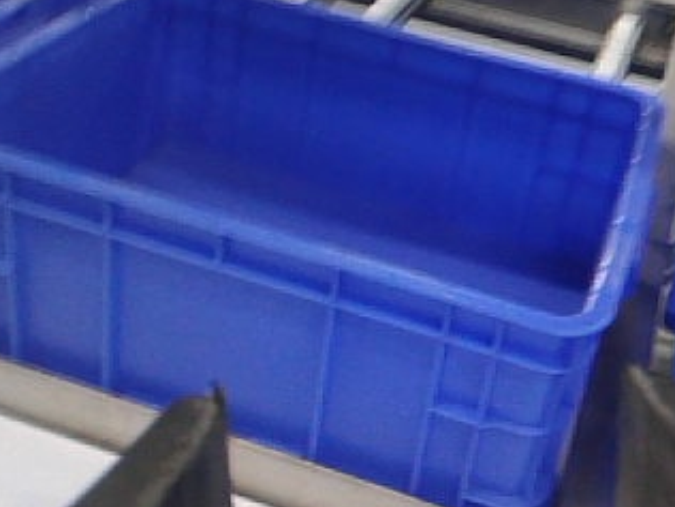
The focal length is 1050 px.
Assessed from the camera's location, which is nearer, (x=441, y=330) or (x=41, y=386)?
(x=441, y=330)

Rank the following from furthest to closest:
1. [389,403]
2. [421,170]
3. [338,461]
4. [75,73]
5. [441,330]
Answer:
1. [421,170]
2. [75,73]
3. [338,461]
4. [389,403]
5. [441,330]

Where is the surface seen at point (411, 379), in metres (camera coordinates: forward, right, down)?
(0.583, 0.041, 0.069)

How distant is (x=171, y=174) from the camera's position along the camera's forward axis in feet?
2.948

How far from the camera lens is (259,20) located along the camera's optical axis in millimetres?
845

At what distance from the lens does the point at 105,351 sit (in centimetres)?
65.4

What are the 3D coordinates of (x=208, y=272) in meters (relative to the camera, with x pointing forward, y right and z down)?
(0.596, -0.072, 0.010)

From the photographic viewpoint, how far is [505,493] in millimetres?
603

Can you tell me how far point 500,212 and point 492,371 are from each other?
311 mm

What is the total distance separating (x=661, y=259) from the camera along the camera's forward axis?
846 millimetres

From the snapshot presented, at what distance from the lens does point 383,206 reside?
0.878 meters

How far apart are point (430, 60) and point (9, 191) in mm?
343

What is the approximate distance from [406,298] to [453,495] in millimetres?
134

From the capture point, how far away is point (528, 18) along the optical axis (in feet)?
4.618

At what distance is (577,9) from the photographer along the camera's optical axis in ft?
4.564

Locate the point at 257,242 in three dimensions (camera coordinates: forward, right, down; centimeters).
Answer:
(56.8, -4.3, -0.6)

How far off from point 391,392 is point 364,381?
17 mm

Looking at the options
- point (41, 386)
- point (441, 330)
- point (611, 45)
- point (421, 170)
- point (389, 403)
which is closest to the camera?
point (441, 330)

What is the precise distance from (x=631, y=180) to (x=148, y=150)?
1.405 ft

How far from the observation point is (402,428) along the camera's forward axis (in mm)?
605

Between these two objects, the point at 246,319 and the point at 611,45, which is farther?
the point at 611,45

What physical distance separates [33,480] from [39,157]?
9.16 inches
